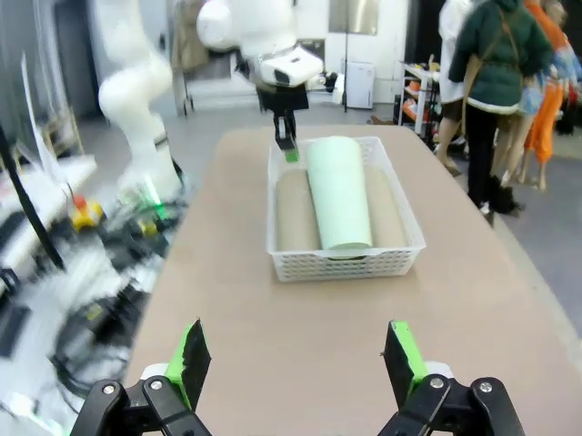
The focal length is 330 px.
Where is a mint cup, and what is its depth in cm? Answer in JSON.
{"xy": [336, 191], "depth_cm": 42.4}
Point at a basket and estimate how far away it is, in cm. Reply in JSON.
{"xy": [340, 263], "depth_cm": 43.9}
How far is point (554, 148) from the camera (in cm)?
299.5
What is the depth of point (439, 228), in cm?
55.9
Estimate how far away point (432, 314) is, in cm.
41.1
